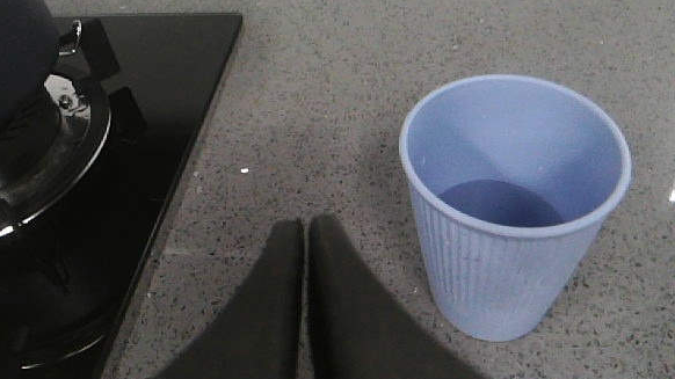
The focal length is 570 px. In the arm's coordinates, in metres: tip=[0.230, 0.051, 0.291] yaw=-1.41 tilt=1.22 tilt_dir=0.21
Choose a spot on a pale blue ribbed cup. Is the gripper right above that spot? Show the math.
Pale blue ribbed cup: at (514, 201)
Spot straight below the gripper: below the picture
Gap right in the picture ≈ 0.080 m
Gap up in the picture ≈ 0.104 m
Picture right, in the arm's axes = (cos(yaw), sin(yaw)) = (cos(-1.41), sin(-1.41)) = (0.160, -0.987)
Picture up, in the arm's axes = (-sin(yaw), cos(yaw)) = (0.987, 0.160)
Move = gap right × picture right + gap up × picture up = 0.080 × (0.160, -0.987) + 0.104 × (0.987, 0.160) = (0.115, -0.062) m
Goal = tip + move = (0.230, 0.051) + (0.115, -0.062) = (0.345, -0.011) m
Length of the move = √(0.115² + (-0.062)²) = 0.131 m
Lined up (within 0.02 m)? 0.131 ≥ 0.02, so no
